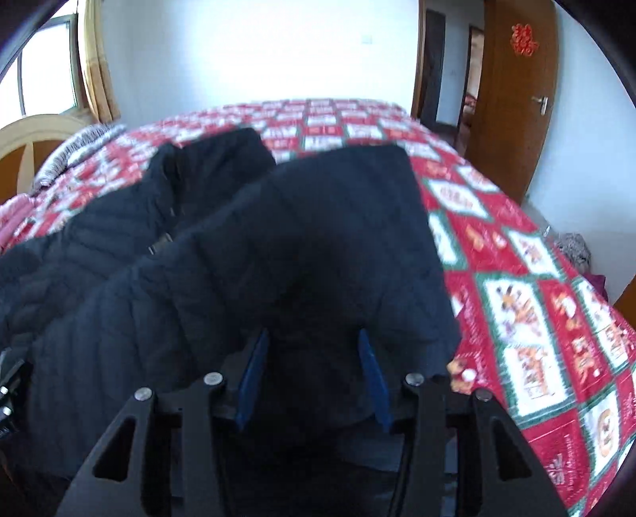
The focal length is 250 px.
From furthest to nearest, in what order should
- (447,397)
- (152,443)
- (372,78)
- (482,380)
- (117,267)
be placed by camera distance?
(372,78), (117,267), (482,380), (447,397), (152,443)

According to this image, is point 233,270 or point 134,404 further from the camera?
point 233,270

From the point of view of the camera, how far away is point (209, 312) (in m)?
0.133

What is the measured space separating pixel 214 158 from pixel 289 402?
0.206 metres

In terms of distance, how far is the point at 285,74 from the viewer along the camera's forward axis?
134.6 cm

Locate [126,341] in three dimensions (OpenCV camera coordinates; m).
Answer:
(-0.128, 0.048, 0.124)

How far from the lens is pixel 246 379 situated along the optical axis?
0.073m

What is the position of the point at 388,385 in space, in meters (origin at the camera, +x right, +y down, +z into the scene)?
(0.025, 0.037, 0.070)

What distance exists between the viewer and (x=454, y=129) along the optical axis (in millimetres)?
2646

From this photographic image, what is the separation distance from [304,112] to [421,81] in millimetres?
1484

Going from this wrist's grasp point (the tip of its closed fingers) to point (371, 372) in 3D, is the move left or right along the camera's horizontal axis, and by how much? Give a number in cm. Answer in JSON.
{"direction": "right", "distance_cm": 2.2}

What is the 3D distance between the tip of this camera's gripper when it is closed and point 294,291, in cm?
2.7

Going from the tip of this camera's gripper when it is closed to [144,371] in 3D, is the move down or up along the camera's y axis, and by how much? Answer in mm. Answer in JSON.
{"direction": "down", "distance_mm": 27}

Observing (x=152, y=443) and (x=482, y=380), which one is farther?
(x=482, y=380)

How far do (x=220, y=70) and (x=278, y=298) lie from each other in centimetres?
201.4

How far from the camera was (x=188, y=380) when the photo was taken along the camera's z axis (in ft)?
0.370

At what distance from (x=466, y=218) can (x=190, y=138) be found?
2.130 feet

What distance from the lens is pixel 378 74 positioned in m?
1.327

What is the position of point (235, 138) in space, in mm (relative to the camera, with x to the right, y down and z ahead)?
(-73, -123, 195)

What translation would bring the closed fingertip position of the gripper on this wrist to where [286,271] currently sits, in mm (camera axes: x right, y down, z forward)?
(-16, -36, 8)

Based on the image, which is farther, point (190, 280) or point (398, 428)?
point (190, 280)

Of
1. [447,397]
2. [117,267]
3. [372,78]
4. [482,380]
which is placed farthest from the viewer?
[372,78]

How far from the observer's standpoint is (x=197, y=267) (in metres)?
0.143

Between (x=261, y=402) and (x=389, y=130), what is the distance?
1.820 feet

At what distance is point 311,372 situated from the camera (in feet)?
0.354

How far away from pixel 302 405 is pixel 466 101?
13.063 feet

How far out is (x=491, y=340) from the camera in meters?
0.139
